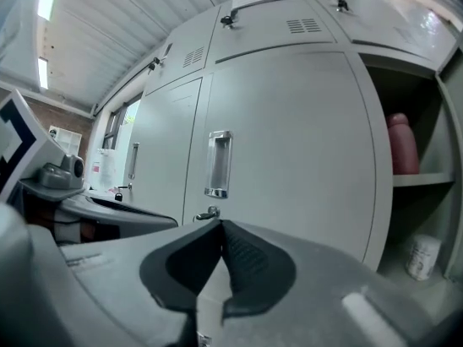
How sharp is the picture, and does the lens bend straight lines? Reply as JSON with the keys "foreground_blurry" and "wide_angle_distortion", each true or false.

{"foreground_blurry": true, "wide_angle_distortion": true}

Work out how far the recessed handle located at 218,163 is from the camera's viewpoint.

8.0 inches

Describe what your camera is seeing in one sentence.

My dark gripper fingers are in front of a row of pale grey metal lockers with silver handles, with an open shelf on the right holding a reddish-pink bottle and a white container.

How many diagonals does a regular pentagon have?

A regular pentagon has five diagonals.

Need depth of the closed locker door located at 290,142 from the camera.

6.4 inches

